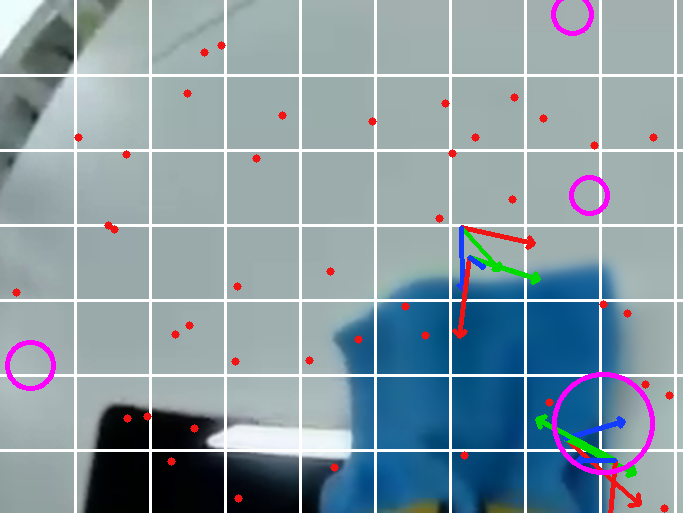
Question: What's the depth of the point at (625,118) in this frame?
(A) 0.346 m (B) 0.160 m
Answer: (B)

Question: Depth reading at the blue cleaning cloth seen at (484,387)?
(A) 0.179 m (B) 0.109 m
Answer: (B)

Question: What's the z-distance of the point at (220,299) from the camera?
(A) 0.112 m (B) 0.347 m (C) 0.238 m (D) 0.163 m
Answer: (C)

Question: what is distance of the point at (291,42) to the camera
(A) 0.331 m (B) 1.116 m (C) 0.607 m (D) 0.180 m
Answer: (A)

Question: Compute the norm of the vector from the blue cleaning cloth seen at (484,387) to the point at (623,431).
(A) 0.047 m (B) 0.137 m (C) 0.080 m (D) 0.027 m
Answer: (A)

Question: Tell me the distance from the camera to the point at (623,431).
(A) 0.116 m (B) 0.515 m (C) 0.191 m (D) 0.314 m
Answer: (A)

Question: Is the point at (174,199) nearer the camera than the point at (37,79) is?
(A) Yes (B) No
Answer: (A)

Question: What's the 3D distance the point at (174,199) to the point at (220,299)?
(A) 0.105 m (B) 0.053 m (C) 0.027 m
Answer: (A)

